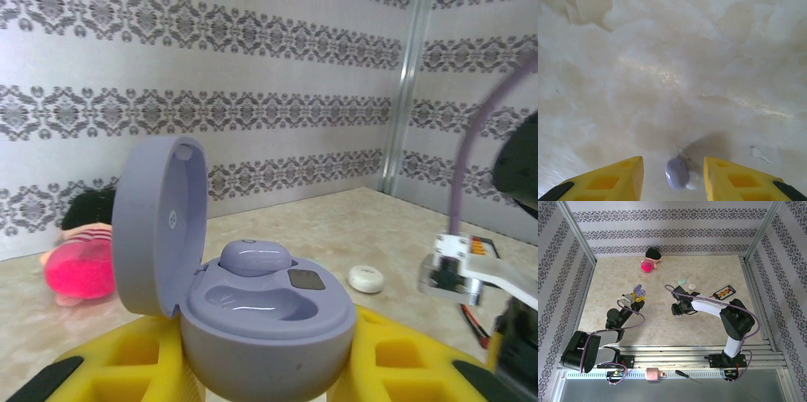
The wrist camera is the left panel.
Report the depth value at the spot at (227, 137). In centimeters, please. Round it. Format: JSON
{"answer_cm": 62}

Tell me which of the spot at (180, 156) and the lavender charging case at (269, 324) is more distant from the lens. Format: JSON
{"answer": "spot at (180, 156)"}

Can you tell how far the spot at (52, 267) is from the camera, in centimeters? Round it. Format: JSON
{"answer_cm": 37}

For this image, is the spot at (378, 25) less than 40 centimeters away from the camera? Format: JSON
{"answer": false}

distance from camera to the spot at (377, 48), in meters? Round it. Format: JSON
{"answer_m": 0.77}

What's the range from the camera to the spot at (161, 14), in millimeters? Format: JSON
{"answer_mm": 489}

